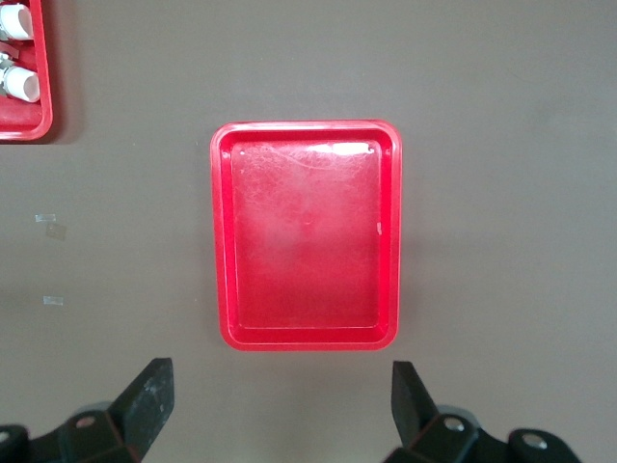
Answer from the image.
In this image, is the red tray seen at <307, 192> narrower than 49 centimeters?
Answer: yes
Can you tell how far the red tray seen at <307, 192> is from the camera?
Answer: 553 millimeters
